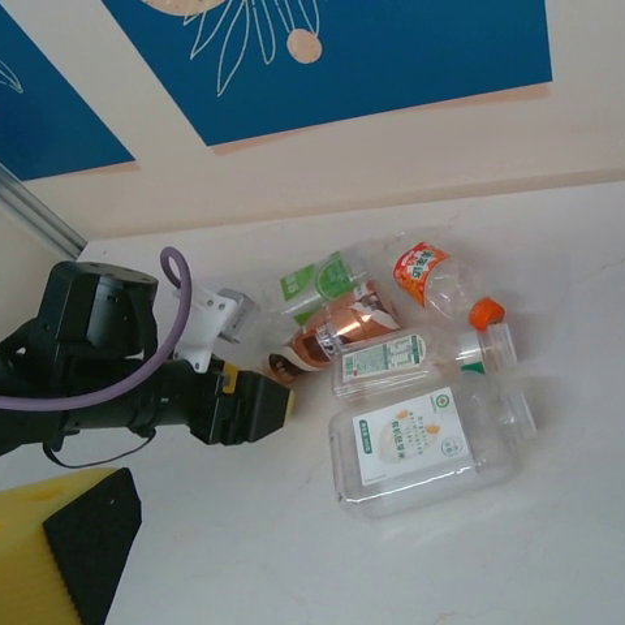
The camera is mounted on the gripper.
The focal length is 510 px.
1. Give me a length estimate for the bottle @ 431,442. (Unit: centimeters) Round it. Digits only.
16
2. Which is at less depth: the orange label @ 412,272 or the bottle @ 431,442?
bottle
3. What is the depth value of the green-white label @ 397,354? (Unit: centimeters) Round it. Digits only.
45
